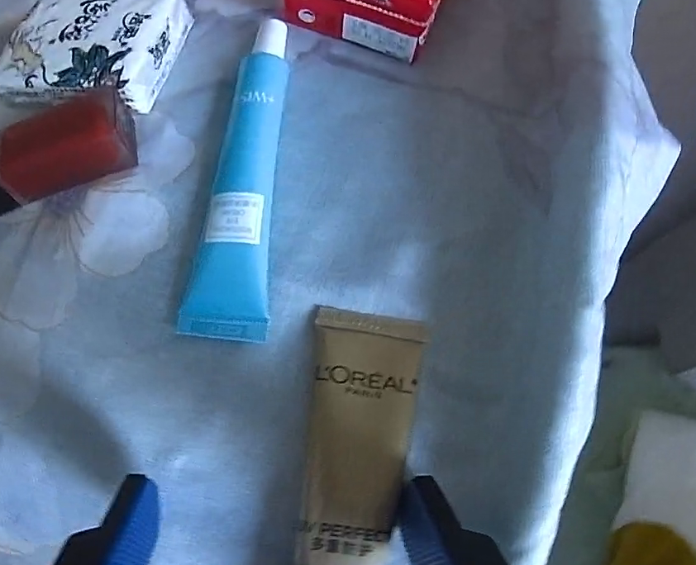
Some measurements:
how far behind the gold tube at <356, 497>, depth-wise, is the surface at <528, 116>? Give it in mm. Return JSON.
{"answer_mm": 43}
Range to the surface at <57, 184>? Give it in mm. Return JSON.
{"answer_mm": 138}
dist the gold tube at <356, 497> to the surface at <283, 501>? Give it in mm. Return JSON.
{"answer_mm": 21}
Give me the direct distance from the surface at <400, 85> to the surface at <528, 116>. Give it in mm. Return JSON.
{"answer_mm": 44}
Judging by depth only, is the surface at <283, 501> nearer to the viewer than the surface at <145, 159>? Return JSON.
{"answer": true}
